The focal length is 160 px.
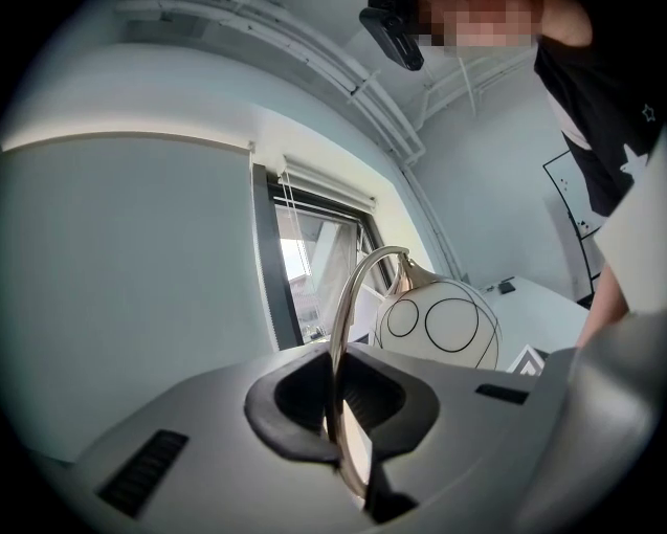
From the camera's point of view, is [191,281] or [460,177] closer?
[191,281]

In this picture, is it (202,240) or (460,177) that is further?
(460,177)

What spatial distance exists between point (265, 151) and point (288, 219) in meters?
0.311

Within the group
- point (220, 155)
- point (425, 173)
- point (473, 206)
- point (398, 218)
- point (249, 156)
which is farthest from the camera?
point (425, 173)

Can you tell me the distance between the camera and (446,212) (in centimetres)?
171.1

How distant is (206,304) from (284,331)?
8.96 inches

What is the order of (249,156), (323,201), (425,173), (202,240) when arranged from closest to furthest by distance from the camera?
(202,240) < (249,156) < (323,201) < (425,173)

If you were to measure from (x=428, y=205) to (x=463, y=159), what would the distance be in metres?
0.876

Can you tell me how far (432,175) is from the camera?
1.769 metres

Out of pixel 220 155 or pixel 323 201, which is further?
pixel 323 201

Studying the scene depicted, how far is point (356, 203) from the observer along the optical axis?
91.1 centimetres

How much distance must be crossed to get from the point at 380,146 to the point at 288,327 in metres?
2.153

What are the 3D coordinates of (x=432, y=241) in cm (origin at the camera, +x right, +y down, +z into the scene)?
(91.2, -23.5, 130.0)

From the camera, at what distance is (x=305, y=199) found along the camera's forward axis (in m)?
0.746

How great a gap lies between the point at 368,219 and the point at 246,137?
85.4 cm

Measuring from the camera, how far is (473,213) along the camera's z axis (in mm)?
1498

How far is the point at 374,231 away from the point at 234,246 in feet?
2.964

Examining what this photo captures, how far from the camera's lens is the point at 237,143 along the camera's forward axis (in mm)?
425

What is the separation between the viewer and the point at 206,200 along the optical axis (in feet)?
1.006

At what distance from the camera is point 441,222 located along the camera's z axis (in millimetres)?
1763

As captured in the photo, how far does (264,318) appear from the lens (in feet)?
1.031

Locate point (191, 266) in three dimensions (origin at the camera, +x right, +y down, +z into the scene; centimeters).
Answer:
(-27.8, -0.1, 24.7)

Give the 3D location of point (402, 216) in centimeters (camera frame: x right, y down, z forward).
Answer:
(43.0, -31.6, 91.0)
